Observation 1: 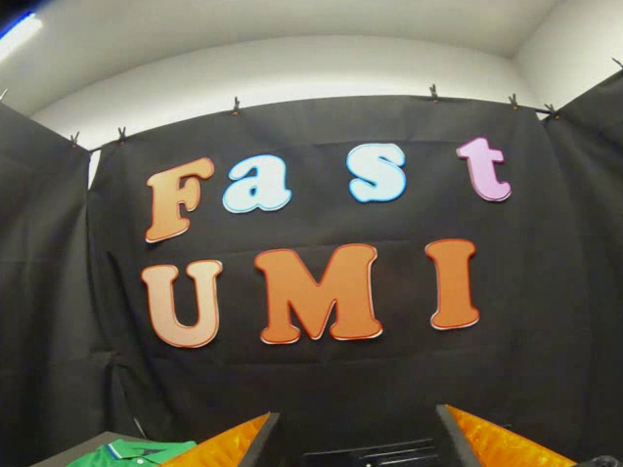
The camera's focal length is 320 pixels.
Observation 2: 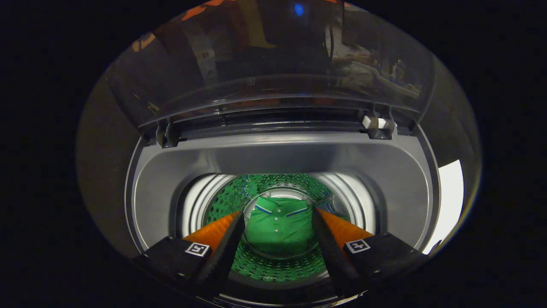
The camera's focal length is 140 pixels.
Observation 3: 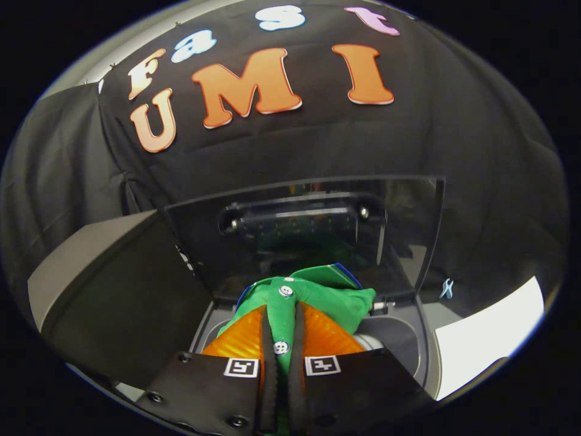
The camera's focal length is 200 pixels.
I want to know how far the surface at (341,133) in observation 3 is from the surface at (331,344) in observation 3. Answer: ~69.7 cm
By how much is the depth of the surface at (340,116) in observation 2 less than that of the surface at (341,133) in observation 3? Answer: 50.1 cm
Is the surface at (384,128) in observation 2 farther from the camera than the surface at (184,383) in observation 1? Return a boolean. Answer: false
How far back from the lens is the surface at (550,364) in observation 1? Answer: ~81.0 cm
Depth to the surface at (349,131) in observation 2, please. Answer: ~11.3 cm
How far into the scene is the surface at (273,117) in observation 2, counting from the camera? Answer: ~12.3 cm
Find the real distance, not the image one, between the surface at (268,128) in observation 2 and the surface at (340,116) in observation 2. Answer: ~7.0 cm
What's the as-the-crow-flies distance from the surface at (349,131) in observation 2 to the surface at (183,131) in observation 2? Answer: ~17.2 cm
